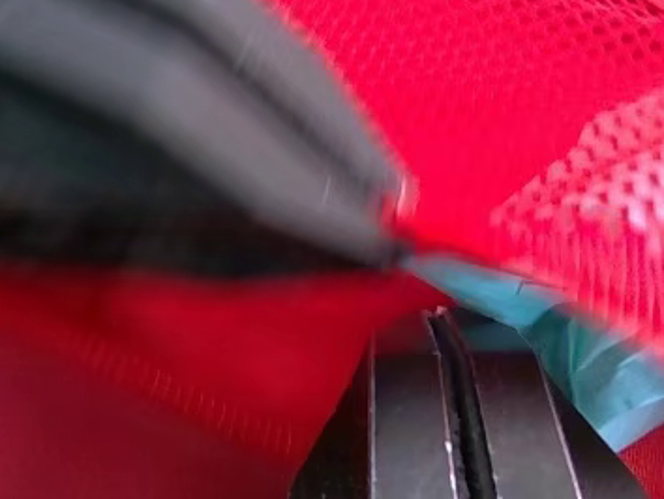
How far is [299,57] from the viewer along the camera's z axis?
0.226 ft

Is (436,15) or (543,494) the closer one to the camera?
(543,494)

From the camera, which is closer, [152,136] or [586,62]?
[152,136]

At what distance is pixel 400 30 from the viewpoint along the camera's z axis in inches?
5.00

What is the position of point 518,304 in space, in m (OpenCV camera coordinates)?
(0.020, 0.006, 0.079)

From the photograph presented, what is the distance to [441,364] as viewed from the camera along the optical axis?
0.072 meters

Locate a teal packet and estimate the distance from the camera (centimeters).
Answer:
(588, 366), 7.7 centimeters

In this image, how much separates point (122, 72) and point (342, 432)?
37 millimetres

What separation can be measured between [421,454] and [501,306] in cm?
2.4

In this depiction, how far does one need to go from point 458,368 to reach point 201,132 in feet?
0.111

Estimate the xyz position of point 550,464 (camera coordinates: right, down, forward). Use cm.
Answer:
(1.9, 1.8, 6.1)

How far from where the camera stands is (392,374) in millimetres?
71

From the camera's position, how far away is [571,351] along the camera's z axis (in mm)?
77

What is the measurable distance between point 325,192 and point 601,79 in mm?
72

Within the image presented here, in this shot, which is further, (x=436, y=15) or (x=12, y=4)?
(x=436, y=15)

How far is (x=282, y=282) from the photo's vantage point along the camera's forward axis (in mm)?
74

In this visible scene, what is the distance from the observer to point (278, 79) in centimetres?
6.7

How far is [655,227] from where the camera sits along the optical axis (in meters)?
0.083
